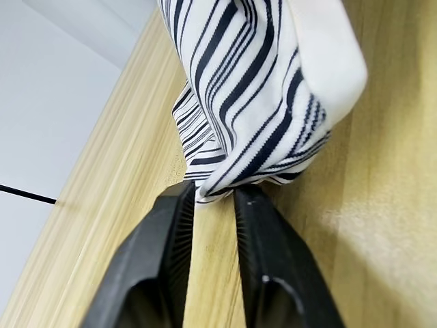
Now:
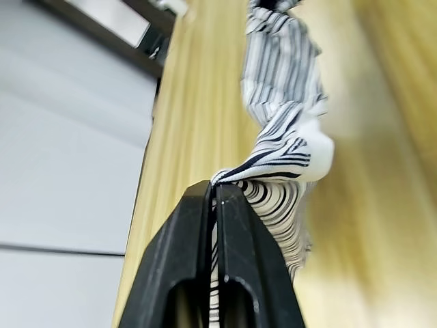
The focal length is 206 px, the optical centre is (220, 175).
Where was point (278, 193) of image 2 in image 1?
moved
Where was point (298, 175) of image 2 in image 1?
moved
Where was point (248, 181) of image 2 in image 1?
on the gripper
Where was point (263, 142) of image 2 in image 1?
moved
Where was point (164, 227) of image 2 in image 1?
on the gripper
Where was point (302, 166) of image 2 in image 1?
moved
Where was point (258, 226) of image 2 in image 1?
on the gripper
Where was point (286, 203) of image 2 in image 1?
moved
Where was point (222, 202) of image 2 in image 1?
on the gripper
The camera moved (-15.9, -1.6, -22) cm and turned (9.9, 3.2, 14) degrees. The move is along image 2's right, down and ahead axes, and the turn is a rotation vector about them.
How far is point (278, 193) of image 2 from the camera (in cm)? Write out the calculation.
Match in image 1: it moved, so can't triangulate
Depth ≈ 10.7 cm
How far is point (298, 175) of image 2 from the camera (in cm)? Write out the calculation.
Match in image 1: it moved, so can't triangulate
Depth ≈ 10.5 cm
